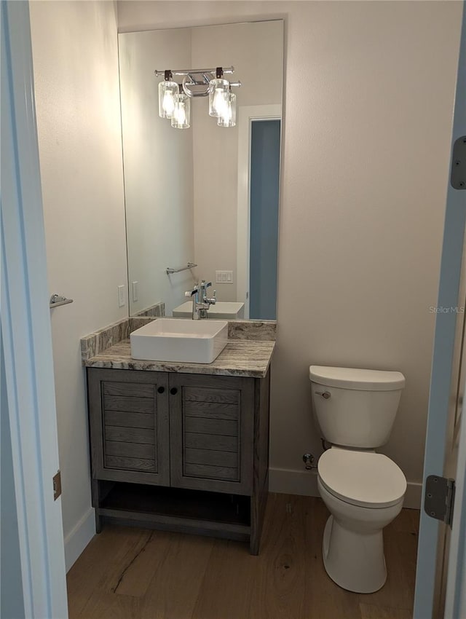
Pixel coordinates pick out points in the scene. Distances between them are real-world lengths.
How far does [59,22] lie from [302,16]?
1112mm

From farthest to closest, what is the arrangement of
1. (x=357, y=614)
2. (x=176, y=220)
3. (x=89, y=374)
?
(x=176, y=220), (x=89, y=374), (x=357, y=614)

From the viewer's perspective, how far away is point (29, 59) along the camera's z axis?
0.76 m

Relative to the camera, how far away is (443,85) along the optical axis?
202 cm

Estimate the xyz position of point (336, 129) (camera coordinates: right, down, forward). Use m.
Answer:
(0.51, -0.87, 2.15)

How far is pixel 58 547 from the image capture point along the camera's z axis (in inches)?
34.6

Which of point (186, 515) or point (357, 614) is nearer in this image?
point (357, 614)

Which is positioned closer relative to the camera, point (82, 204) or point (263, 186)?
point (82, 204)

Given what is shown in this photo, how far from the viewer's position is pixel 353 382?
2086mm

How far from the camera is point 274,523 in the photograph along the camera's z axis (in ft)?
7.29

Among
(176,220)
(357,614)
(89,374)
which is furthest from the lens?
(176,220)

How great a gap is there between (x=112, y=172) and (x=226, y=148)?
60 cm

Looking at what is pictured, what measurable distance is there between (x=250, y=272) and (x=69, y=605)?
1.66 m

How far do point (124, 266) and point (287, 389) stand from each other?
1.12 m

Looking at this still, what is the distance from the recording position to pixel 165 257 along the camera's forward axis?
8.05ft

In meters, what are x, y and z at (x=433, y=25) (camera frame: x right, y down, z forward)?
(0.91, -1.28, 1.99)

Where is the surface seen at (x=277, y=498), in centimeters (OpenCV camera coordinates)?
(24, 105, 245)

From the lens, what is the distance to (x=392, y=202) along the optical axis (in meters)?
2.15

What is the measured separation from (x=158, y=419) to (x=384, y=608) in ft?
3.85

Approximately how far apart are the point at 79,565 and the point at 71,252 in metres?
1.36

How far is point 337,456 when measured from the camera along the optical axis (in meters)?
2.01

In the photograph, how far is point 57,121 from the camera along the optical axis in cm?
170

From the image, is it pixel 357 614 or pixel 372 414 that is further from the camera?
pixel 372 414
